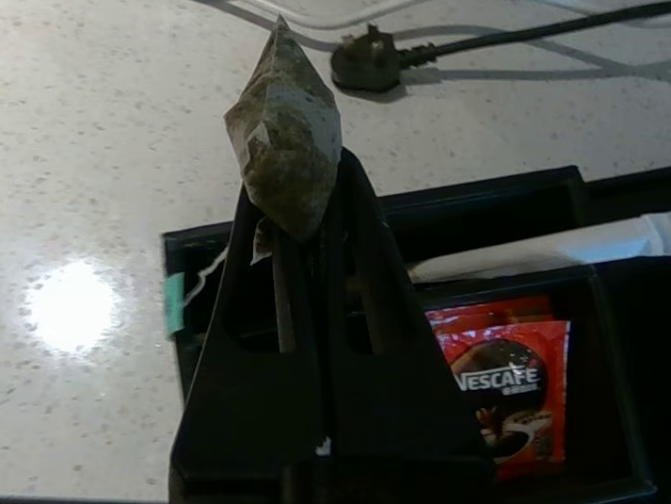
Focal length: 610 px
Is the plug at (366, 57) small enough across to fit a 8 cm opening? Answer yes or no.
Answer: Yes
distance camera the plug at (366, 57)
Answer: 34.1 cm
